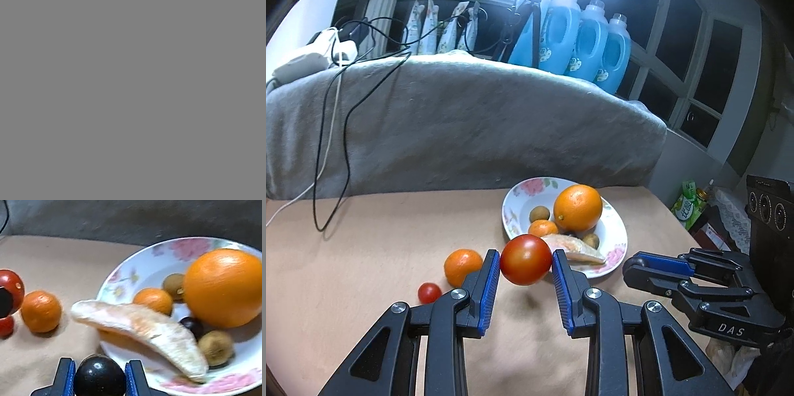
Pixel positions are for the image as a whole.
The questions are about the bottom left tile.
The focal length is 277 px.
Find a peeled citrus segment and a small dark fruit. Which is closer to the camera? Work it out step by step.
Peeled citrus segment: pixel (149, 333), depth: about 18.9 cm
Small dark fruit: pixel (100, 380), depth: about 10.7 cm
Depths: 10.7 < 18.9
Answer: small dark fruit
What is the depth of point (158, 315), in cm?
20.9
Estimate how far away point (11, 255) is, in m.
0.385
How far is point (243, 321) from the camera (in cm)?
19.6
